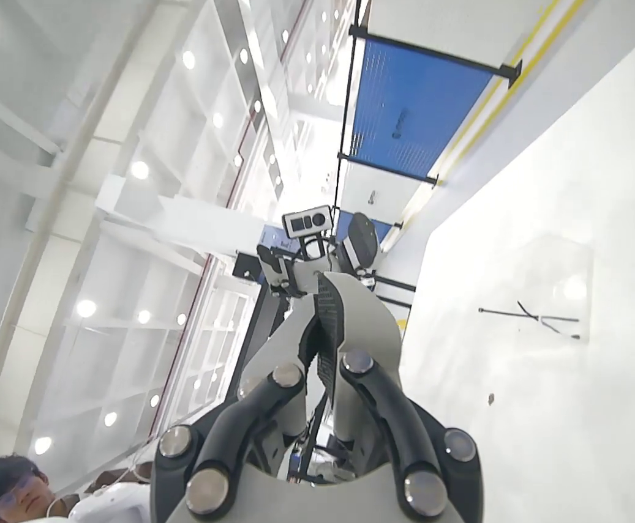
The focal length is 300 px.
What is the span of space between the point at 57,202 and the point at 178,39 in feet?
6.341

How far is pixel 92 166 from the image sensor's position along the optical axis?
2.642 meters

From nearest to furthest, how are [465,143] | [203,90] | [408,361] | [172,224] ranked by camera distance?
[408,361] → [465,143] → [172,224] → [203,90]

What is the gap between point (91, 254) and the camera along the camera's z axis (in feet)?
8.595

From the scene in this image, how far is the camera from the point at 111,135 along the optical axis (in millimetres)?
2700

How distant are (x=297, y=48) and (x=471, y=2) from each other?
13.966 feet

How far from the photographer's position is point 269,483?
5.9 cm

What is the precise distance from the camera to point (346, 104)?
237.4 cm

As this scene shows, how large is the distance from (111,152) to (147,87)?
27.78 inches

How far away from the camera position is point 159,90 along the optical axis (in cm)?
290.7

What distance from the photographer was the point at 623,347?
0.638ft

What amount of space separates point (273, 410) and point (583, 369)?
27.8 cm

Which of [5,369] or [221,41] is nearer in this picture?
[5,369]

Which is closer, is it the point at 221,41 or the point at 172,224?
the point at 172,224

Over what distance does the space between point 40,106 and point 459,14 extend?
3.221 m

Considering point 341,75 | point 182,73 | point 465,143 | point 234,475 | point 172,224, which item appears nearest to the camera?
point 234,475

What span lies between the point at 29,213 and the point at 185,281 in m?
2.027

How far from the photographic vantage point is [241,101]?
14.413 feet

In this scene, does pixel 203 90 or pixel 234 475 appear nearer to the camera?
pixel 234 475

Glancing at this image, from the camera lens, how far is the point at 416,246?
3054 mm

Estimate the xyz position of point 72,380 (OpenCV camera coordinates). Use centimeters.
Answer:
(-245.5, 120.2, 289.5)

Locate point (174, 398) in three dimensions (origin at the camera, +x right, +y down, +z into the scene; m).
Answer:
(-2.152, 2.079, 4.378)

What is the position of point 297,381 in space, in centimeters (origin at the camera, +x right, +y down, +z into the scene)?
(-0.6, 3.4, 8.0)
